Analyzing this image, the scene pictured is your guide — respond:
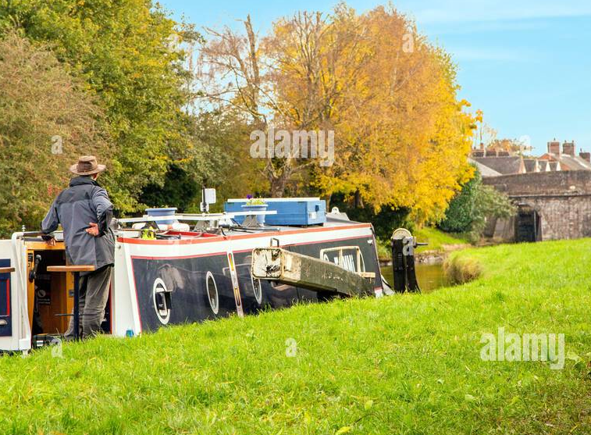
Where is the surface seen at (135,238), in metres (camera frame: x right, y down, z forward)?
(-1.81, 0.24, 9.85)

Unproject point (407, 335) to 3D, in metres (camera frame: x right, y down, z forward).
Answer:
(1.15, 1.21, 9.05)

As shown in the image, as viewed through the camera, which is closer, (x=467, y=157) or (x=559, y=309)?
(x=559, y=309)

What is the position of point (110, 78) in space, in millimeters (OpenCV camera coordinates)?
(-5649, -4244, 26388)

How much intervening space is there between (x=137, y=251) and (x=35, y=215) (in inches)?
466

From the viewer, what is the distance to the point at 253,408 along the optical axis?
19.9ft

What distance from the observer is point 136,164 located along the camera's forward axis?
27496 mm

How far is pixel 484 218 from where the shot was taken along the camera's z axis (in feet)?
153

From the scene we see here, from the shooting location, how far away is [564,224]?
177 feet

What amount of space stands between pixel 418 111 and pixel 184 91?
9.05 m

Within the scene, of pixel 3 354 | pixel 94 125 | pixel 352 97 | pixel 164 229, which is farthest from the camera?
pixel 352 97

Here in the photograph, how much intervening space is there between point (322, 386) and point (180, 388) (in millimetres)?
1074

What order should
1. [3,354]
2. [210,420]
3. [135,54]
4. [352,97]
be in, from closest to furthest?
1. [210,420]
2. [3,354]
3. [135,54]
4. [352,97]

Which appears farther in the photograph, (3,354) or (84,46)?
(84,46)

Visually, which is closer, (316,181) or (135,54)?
(135,54)

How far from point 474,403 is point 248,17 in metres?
27.6

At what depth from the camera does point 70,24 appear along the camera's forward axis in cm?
2429

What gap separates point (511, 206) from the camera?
165 feet

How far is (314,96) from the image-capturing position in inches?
1272

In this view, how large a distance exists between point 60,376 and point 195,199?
86.9 feet

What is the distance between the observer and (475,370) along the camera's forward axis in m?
7.31

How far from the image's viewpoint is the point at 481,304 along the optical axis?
460 inches

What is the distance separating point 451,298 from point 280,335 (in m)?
4.16
